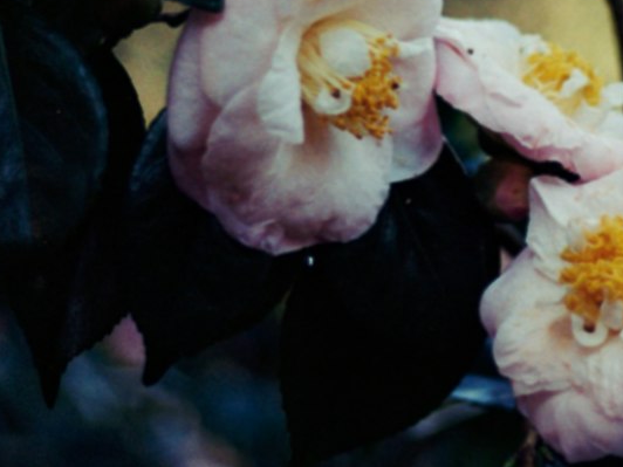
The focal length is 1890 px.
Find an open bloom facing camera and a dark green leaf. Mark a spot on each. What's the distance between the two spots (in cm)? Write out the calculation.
Open bloom facing camera: at (308, 81), depth ~ 43.1 cm
Dark green leaf: at (87, 260), depth ~ 45.9 cm
Difference in the image plane ~ 7.1 cm
Depth difference = 45.9 - 43.1 = 2.8 cm
Distance = sqrt(difference in the image plane**2 + depth difference**2) = sqrt(7.1**2 + 2.8**2) = 7.6 cm
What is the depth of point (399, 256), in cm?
45.9
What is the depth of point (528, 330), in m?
0.442
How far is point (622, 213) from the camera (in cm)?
45.0
